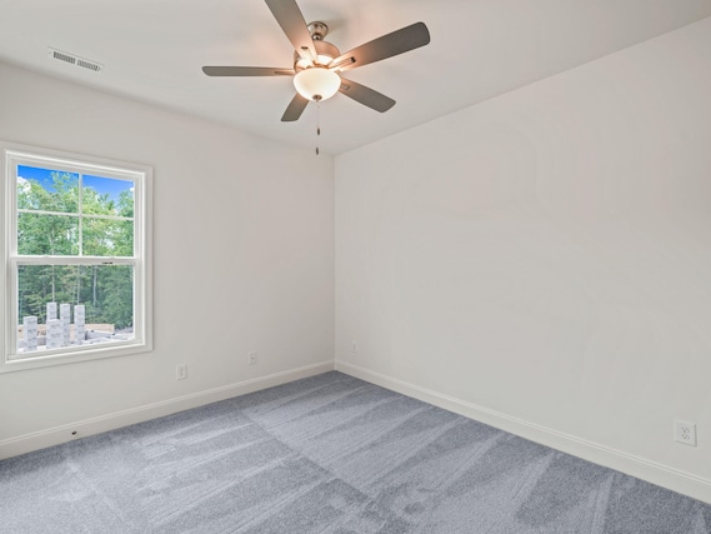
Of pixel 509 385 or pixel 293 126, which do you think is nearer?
pixel 509 385

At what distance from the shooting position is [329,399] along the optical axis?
3541mm

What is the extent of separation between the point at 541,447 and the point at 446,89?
2.74 metres

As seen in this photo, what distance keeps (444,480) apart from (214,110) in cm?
332

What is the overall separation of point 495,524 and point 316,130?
3.37m

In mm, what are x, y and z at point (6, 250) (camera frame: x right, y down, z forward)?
(-2383, -111, 2453)

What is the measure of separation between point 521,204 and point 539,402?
1.49 m

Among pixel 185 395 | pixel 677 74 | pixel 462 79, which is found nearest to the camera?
pixel 677 74

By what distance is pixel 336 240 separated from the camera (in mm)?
4476

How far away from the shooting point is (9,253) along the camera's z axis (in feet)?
8.14

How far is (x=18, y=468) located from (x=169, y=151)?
2.50 metres

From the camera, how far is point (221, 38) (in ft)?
7.13

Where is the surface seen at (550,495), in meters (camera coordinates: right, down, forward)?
(1.12, 1.32, 2.15)

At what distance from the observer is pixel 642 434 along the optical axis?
2326 millimetres

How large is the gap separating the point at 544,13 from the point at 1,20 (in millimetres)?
3007

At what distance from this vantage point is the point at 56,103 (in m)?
2.60

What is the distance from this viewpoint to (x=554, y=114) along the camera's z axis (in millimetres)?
2693

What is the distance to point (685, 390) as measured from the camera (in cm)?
219

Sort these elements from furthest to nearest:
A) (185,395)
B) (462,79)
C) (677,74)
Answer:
(185,395) > (462,79) > (677,74)

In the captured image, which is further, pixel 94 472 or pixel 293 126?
pixel 293 126

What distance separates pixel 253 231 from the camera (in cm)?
373

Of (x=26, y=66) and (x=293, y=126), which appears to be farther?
(x=293, y=126)

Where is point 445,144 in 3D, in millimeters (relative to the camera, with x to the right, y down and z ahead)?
(806, -1103, 3341)
